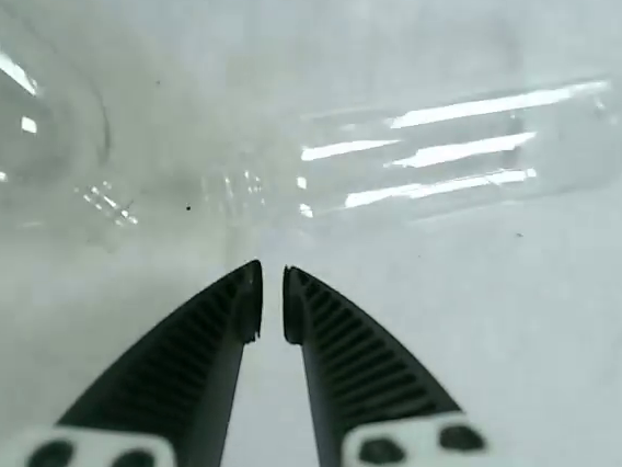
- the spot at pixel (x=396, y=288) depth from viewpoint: 0.179 m
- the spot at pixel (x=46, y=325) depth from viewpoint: 0.157 m
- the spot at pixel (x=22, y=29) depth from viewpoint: 0.138 m
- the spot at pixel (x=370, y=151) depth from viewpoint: 0.169 m
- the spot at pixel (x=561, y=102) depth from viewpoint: 0.182 m
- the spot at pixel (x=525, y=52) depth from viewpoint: 0.175 m
